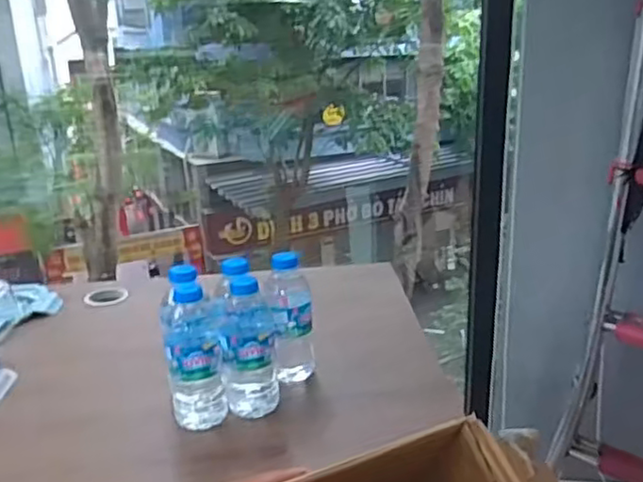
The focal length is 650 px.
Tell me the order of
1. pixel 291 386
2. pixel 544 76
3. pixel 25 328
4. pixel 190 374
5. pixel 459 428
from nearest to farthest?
pixel 459 428 < pixel 190 374 < pixel 291 386 < pixel 25 328 < pixel 544 76

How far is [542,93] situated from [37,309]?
3.073 feet

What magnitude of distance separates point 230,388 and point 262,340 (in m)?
0.08

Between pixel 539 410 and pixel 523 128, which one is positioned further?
pixel 539 410

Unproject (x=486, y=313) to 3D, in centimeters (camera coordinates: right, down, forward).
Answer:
(37.2, 16.2, 143.1)

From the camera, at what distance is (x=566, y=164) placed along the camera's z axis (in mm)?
1168

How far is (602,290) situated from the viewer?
1.18m

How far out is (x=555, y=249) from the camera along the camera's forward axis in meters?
1.23

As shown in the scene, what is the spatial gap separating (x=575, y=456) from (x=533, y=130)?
2.194 ft

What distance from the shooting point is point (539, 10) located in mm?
1143

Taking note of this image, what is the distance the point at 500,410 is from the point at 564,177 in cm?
57.6

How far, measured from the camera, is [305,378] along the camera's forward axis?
83.9cm

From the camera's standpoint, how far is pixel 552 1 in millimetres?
1116

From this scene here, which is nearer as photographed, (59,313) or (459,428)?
(459,428)

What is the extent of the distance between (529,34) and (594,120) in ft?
0.67

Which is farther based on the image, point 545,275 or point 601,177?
point 545,275

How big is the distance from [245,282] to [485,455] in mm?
386

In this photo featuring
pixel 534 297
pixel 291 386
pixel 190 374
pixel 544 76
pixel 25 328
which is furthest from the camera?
pixel 534 297

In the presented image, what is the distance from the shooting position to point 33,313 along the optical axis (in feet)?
3.45

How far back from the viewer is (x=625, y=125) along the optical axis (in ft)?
3.53

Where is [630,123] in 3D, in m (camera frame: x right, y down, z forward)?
(0.531, -0.202, 1.074)

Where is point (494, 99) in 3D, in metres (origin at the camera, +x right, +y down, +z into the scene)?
(0.345, -0.282, 1.267)

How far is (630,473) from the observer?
1184 millimetres
